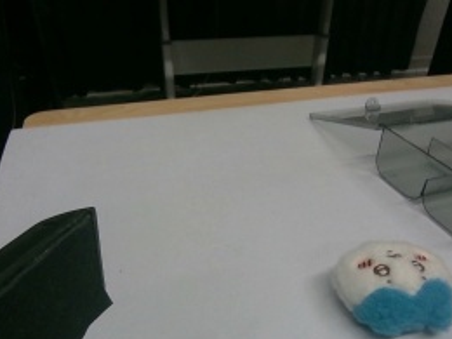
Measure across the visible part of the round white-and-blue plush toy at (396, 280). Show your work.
True size ≈ 5.3 cm
Opposite edges: (396, 242), (396, 334)
Apparent size = 334 - 242 = 92 px
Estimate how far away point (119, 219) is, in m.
0.279
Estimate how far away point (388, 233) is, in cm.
27.9
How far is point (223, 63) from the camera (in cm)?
176.5
